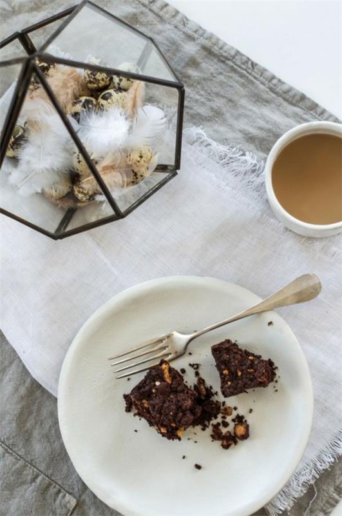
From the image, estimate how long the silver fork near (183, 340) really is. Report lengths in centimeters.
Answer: 17.3
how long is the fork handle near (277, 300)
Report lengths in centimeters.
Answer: 10.8
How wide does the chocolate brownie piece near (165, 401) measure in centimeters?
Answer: 5.0
